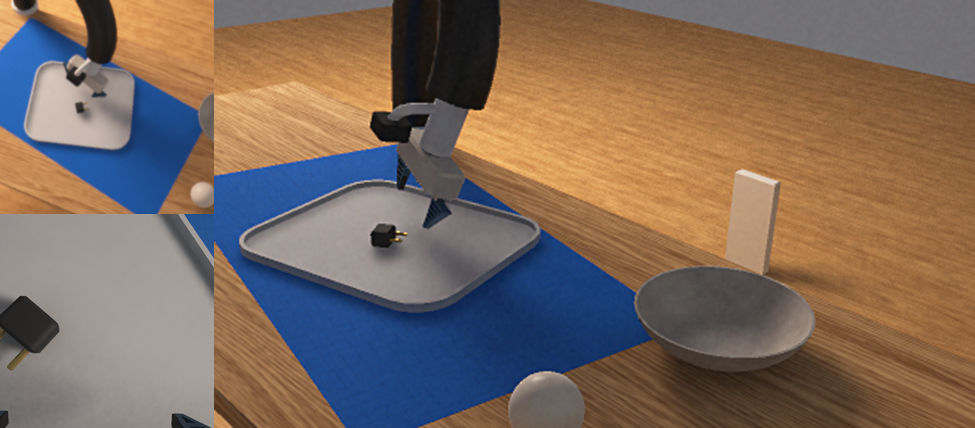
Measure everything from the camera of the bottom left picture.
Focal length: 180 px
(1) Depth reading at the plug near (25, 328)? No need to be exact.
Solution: 10 cm
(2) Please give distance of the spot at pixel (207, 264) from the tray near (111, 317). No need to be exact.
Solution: 10 cm
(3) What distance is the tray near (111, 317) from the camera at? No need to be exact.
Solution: 14 cm
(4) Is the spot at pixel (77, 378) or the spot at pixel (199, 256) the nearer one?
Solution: The spot at pixel (77, 378)
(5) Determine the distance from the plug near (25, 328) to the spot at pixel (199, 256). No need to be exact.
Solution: 16 cm
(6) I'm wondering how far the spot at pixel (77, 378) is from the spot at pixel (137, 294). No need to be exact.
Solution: 8 cm
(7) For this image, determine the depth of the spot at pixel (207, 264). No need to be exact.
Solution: 16 cm
